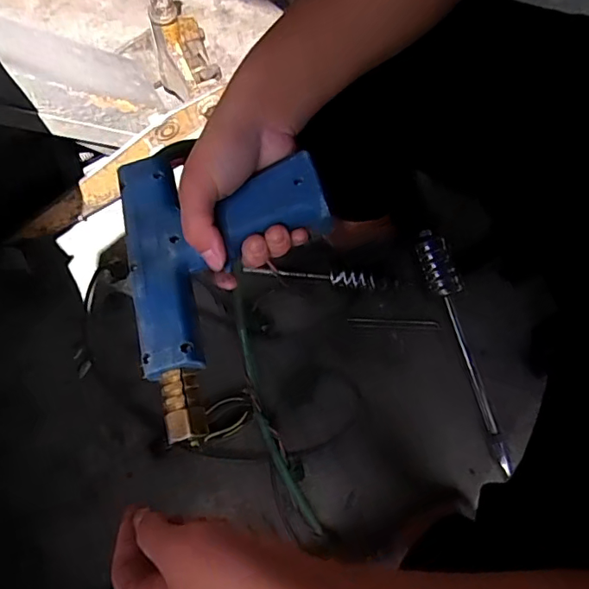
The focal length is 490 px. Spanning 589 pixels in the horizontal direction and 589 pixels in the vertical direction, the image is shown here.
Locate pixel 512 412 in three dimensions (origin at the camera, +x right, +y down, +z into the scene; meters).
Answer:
(0.365, 0.197, 0.822)

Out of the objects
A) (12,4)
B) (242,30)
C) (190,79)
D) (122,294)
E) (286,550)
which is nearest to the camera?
(286,550)

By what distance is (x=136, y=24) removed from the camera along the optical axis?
110.0 centimetres

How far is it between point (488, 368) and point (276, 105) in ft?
2.171

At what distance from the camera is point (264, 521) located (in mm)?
836

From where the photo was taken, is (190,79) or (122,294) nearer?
(190,79)

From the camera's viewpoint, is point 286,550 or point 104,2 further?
point 104,2

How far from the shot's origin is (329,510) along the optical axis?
80.5 centimetres

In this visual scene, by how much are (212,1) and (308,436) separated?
92.8 centimetres

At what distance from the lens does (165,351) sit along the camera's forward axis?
1.074 feet

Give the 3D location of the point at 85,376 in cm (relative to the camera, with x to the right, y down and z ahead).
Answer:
(-38.3, 15.1, 89.9)

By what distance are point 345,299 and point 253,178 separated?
0.546 meters

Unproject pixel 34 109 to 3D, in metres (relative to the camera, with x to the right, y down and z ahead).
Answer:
(-0.382, -0.272, 0.721)

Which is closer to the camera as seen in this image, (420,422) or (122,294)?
(420,422)

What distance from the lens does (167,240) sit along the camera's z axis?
356mm

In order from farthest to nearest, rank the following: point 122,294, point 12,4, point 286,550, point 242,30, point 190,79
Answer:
point 12,4 > point 242,30 > point 122,294 > point 190,79 > point 286,550

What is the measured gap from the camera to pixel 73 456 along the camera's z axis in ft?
2.923

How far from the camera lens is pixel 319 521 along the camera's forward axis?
2.629ft

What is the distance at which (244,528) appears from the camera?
839mm

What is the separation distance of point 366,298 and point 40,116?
594 millimetres

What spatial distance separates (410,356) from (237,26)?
2.543 ft

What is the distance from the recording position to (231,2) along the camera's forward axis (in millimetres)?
1058

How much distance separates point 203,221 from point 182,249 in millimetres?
33
